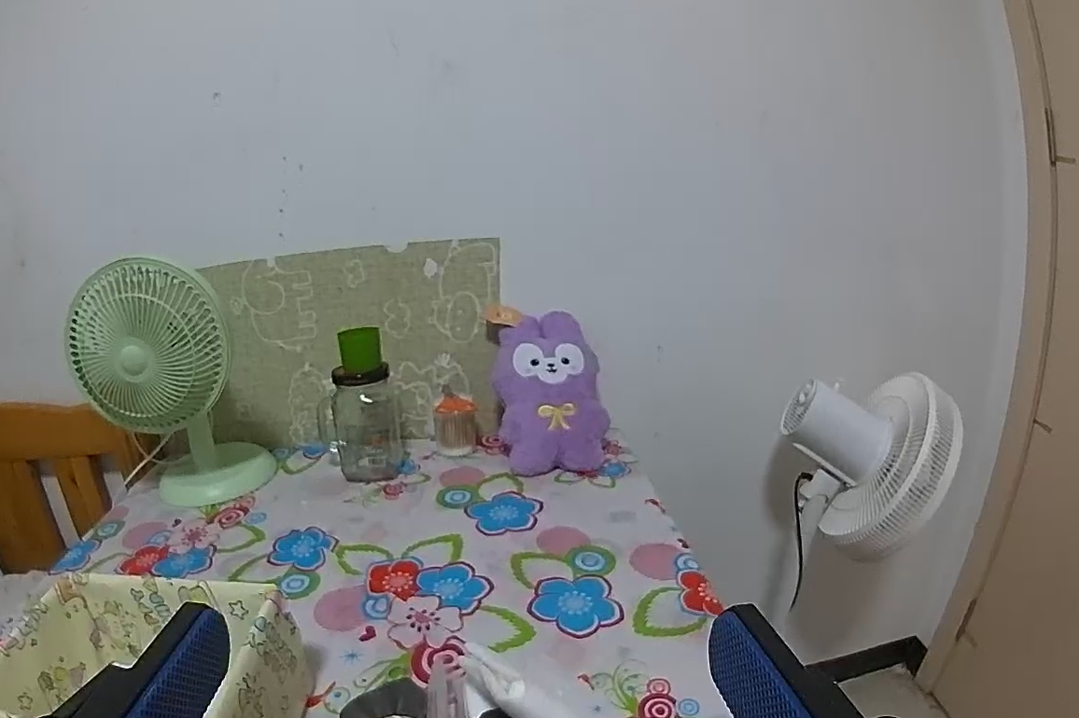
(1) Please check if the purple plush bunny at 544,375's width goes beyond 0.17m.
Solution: no
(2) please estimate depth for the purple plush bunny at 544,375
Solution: 70.9cm
